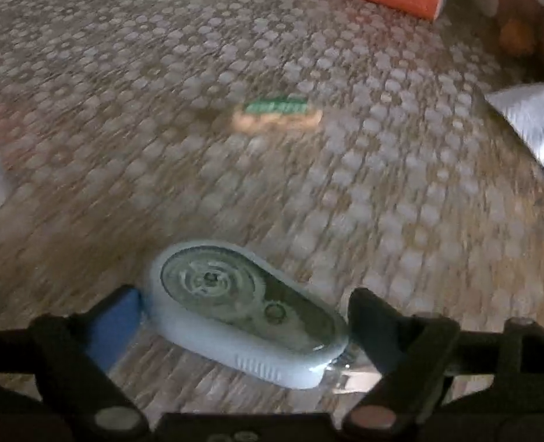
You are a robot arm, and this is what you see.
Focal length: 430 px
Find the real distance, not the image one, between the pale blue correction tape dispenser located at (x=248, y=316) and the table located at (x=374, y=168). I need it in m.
0.124 metres or so.
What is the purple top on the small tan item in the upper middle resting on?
Its top is green, not purple.
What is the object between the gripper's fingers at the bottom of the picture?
It looks like a pale blue correction tape dispenser.
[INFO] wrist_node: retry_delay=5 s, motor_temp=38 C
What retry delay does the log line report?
The log line reports a retry delay of 5 s.
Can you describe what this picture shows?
A black gripper is positioned around a pale, rounded dispenser on a brown surface patterned with light dots, with a small green-topped item and other partly visible things farther back.
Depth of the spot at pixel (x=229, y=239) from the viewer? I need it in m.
Estimated at 0.199 metres.
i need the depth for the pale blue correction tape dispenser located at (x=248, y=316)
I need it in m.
I'd estimate 0.135 metres.
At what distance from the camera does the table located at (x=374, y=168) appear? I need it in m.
I'd estimate 0.226 metres.
